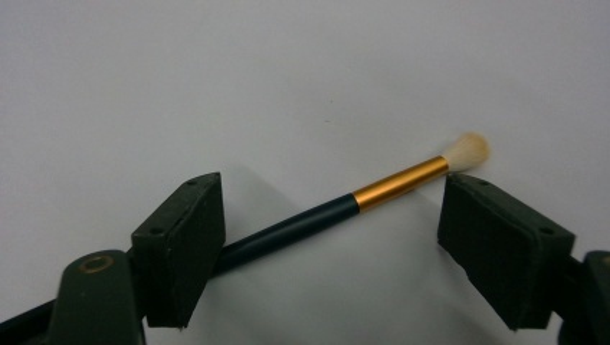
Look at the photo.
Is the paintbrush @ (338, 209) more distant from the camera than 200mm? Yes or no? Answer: no
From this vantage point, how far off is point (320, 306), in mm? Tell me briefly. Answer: Its depth is about 93mm.
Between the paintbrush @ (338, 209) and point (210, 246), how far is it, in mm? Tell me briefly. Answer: Around 42mm, point to point.
